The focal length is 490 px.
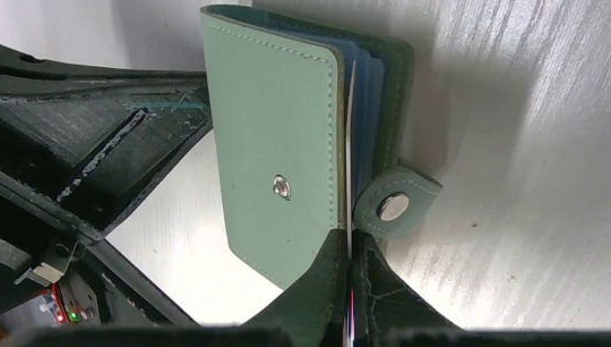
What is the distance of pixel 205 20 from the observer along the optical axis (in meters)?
0.170

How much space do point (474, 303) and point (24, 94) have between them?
0.570 feet

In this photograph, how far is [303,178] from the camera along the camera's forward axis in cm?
16.0

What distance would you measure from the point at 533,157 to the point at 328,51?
6.5 centimetres

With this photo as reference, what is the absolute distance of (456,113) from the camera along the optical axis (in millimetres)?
145

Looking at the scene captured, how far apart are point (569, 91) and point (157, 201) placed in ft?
0.788

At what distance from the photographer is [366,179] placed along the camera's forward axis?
15.7 centimetres

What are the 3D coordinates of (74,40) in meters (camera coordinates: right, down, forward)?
(-0.133, -0.077, 0.300)

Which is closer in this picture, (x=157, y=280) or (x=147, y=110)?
(x=147, y=110)

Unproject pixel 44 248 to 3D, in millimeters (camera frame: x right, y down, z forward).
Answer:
(-99, 29, 198)

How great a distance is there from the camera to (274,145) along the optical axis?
165 millimetres

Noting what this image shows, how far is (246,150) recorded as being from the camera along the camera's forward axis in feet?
0.586

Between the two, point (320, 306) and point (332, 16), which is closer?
point (320, 306)

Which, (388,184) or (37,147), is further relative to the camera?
(37,147)

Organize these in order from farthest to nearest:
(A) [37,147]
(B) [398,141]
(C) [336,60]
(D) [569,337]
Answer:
(A) [37,147]
(B) [398,141]
(C) [336,60]
(D) [569,337]

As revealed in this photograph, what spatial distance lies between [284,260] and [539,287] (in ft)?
0.293

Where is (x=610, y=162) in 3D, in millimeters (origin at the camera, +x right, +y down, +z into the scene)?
(79, -3, 119)

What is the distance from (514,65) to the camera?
0.421 feet

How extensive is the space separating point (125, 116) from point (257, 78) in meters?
0.067

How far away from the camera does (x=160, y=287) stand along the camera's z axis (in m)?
0.339

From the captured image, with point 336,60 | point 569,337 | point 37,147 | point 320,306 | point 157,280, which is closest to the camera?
point 569,337

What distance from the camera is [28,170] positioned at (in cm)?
19.5
